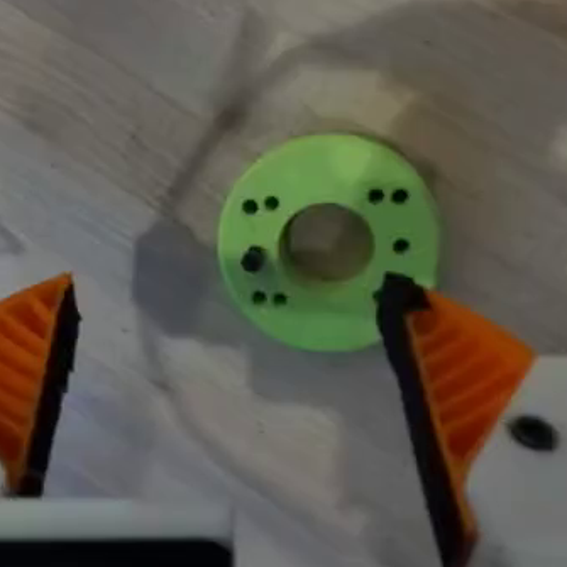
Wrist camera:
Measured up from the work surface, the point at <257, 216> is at 1.8 centimeters.
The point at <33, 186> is 0.0 centimeters above the work surface.
